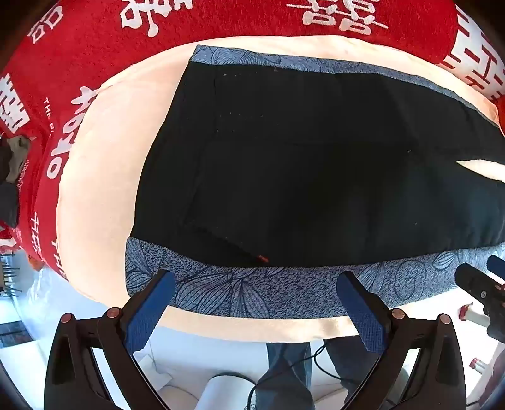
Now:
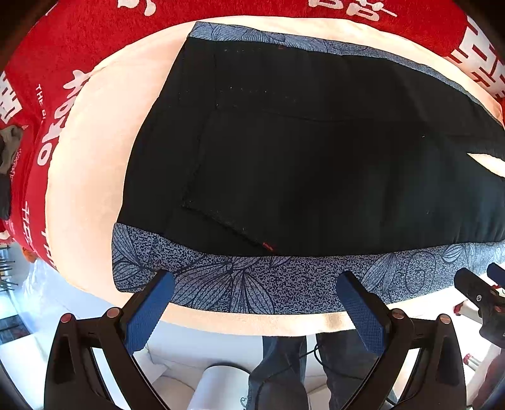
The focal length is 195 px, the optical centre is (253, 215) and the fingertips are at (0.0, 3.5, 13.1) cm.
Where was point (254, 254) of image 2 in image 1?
[251, 265]
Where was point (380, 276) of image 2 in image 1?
[369, 284]
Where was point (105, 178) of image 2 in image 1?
[113, 197]
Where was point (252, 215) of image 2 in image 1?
[248, 232]
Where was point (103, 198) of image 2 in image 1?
[111, 216]
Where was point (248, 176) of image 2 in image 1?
[243, 197]
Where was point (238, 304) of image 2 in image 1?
[237, 309]
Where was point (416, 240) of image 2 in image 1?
[404, 250]
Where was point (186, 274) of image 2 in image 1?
[191, 283]
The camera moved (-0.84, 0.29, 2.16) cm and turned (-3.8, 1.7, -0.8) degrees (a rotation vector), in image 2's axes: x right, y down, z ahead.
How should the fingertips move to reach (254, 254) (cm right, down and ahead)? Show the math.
Match in image 1: (251, 265)
Lens distortion: small
Corrected for the turn = (251, 265) rotated by (3.8, -1.7, 0.8) degrees = (245, 251)
Parallax in x = 245 - 254 = -9 px, too small to triangulate
Depth: about 15.7 cm
Right of the camera = (x - centre x) * depth / focal length = (254 - 253) * 15.7 / 195 = 0.1 cm
Down from the camera = (y - centre y) * depth / focal length = (254 - 215) * 15.7 / 195 = 3.1 cm
Offset = (right, down, depth) - fingertips = (0.1, 3.1, 15.7) - (0.0, 3.5, 13.1) = (0.1, -0.4, 2.6) cm
If I closed now, would that point be between the fingertips? no
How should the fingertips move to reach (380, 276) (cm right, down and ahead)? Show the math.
Match in image 1: (369, 284)
Lens distortion: too large to triangulate
Depth: about 14.3 cm
Right of the camera: about 11.5 cm
Down from the camera: about 5.5 cm
Offset = (right, down, depth) - fingertips = (11.5, 5.5, 14.3) - (0.0, 3.5, 13.1) = (11.5, 2.0, 1.2) cm
If I closed now, would that point be between the fingertips? no
